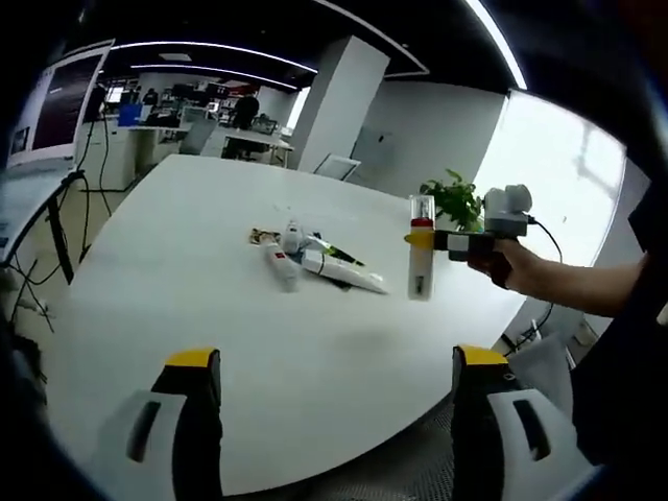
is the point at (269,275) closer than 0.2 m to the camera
no

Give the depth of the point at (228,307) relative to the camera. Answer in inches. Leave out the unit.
10.6

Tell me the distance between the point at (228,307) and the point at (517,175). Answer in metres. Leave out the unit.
2.800

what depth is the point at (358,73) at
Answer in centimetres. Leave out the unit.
234.5

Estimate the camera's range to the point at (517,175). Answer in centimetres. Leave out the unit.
178.2

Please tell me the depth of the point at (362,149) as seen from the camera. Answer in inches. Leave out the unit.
146.1

